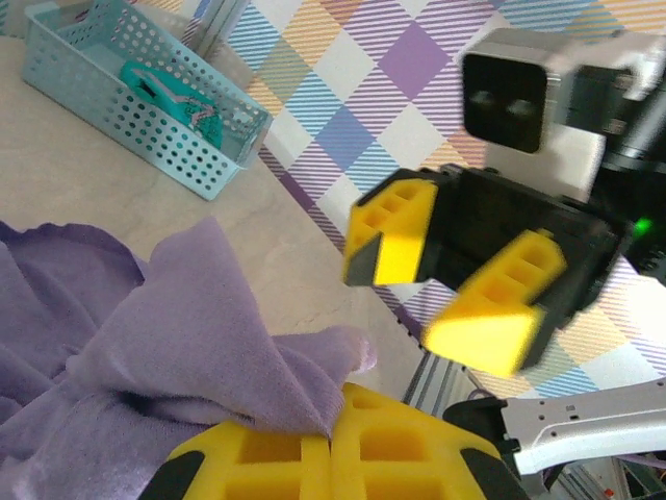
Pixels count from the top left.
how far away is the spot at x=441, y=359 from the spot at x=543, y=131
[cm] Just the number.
62.4
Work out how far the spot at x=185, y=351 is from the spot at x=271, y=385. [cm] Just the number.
2.4
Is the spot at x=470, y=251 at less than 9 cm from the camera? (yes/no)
No.
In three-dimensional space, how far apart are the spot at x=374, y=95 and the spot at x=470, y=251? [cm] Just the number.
56.2
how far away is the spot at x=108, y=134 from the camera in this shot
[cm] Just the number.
52.5
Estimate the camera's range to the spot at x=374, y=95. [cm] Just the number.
70.8
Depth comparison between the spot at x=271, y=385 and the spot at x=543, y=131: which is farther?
spot at x=543, y=131
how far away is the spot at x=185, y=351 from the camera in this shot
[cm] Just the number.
8.7
